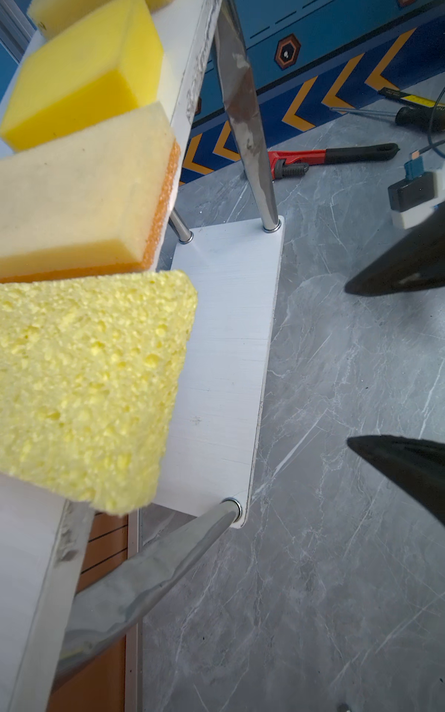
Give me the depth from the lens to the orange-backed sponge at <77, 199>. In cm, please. 10.9
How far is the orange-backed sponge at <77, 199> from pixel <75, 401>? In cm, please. 8.9
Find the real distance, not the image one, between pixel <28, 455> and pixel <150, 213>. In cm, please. 10.4
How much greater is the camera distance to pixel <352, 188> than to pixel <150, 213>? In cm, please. 36.1
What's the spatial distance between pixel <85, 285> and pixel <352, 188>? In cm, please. 55.6
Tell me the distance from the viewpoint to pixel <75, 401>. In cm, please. 8.4
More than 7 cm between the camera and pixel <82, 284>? yes
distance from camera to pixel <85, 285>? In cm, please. 10.0
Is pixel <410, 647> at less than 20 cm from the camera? no
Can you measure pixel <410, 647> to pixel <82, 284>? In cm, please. 48.7
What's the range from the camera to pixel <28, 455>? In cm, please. 8.4
